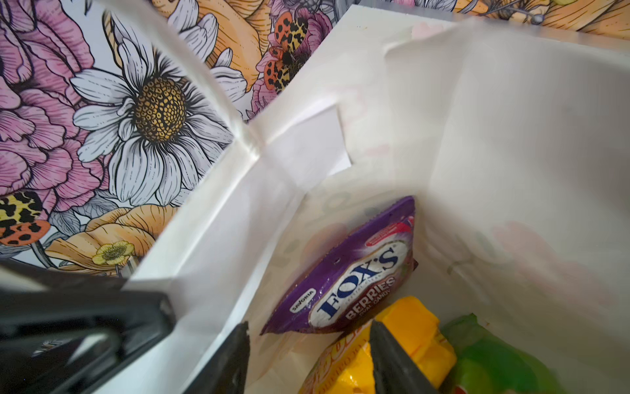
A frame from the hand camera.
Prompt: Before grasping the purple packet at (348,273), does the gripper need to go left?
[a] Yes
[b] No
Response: b

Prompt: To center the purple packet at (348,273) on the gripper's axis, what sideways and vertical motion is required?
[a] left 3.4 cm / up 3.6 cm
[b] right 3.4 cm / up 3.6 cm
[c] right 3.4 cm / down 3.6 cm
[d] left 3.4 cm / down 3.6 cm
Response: c

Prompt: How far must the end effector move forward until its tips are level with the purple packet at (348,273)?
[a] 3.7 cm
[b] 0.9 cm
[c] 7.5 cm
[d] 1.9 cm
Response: c

